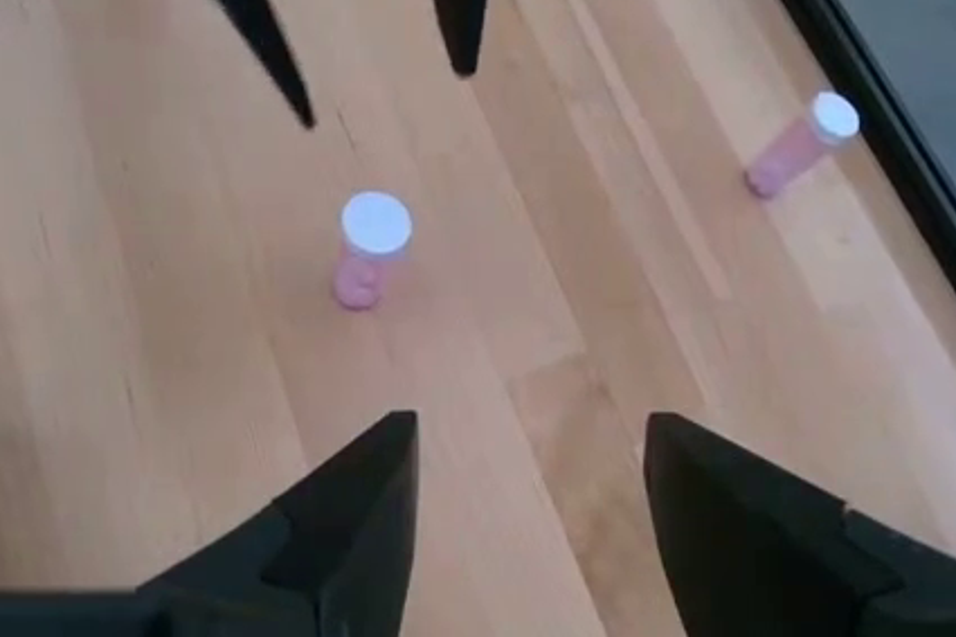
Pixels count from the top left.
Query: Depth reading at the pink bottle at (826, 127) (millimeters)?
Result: The depth of the pink bottle at (826, 127) is 355 mm.
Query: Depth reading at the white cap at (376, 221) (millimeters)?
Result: The depth of the white cap at (376, 221) is 274 mm.
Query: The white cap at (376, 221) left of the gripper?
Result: yes
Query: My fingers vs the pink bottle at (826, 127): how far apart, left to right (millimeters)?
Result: To line the gripper up with the pink bottle at (826, 127), it needs to move 171 mm right.
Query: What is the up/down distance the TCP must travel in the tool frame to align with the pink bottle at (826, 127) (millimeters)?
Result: To bring the jaws onto the pink bottle at (826, 127) vertically in the wrist view, the gripper should travel 27 mm up.
